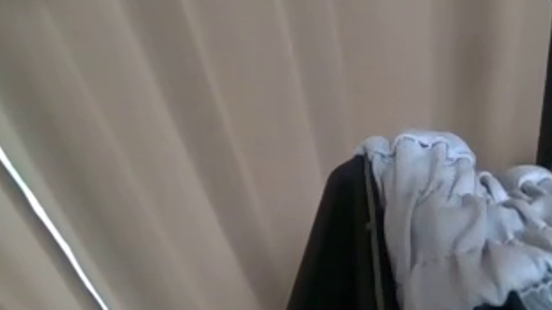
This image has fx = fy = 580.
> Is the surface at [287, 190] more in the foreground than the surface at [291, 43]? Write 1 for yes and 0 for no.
0
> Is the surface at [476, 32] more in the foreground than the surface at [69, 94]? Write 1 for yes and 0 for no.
0
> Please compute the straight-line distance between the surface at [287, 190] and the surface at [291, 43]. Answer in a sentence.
Taking depth into account, the surface at [287, 190] and the surface at [291, 43] are 25.6 centimetres apart.
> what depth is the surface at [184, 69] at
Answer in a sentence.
The camera's distance to the surface at [184, 69] comes out to 77.0 centimetres.
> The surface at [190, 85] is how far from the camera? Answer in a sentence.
Relative to the camera, the surface at [190, 85] sits at a depth of 78.1 centimetres.
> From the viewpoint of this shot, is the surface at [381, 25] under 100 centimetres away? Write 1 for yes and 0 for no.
1
